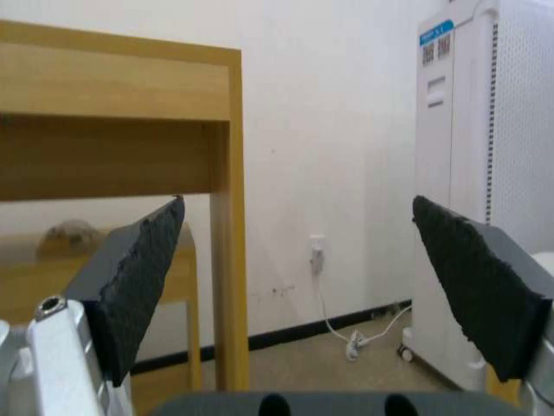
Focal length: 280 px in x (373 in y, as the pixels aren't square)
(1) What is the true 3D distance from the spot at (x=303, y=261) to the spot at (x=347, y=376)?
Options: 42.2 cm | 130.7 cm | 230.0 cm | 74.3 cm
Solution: 42.2 cm
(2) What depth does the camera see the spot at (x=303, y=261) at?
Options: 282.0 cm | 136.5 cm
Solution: 136.5 cm
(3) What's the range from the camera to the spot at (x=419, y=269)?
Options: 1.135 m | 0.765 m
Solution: 1.135 m
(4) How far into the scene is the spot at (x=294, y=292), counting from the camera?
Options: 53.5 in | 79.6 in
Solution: 53.5 in
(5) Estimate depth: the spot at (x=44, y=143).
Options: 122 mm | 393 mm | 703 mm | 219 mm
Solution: 703 mm
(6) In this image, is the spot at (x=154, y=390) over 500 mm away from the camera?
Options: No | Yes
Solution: Yes
